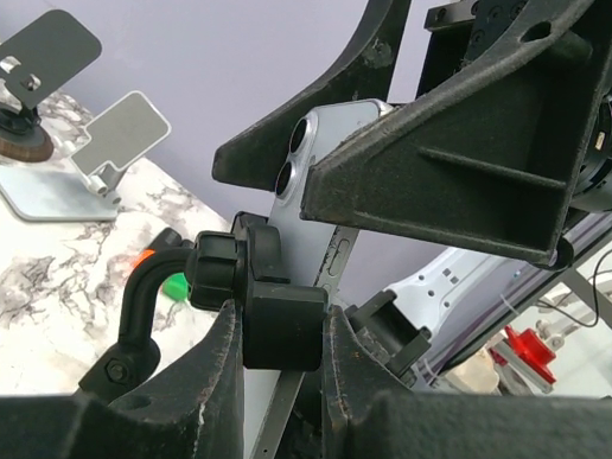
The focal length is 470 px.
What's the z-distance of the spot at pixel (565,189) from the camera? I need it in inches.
5.4 in
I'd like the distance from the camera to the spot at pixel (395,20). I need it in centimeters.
21.2 cm
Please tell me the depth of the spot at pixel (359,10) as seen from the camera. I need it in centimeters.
61.5 cm
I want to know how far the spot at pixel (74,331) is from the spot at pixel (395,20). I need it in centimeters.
31.3 cm
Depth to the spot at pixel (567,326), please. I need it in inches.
51.8 in
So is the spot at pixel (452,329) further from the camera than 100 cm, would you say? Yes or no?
no
